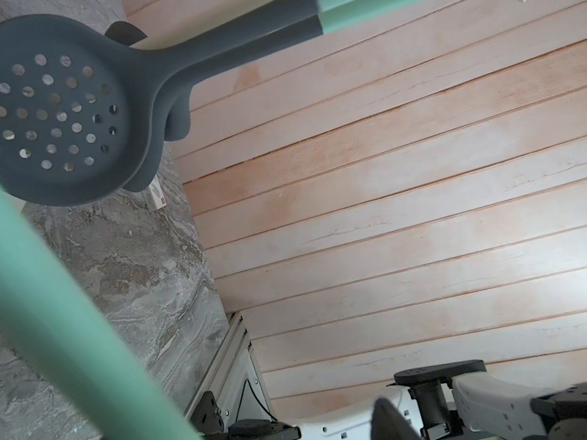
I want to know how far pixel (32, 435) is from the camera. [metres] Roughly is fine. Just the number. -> 0.27
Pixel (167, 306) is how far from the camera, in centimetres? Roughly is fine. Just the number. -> 49
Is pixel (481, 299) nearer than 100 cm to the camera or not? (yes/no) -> yes
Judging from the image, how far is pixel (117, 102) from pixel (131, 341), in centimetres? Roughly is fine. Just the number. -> 29
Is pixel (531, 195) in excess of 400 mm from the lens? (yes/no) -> yes
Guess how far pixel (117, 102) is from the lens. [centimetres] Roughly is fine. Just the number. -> 22
